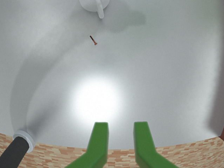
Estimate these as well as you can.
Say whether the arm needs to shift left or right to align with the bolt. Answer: Left.
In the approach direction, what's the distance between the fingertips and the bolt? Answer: 28.3 centimetres.
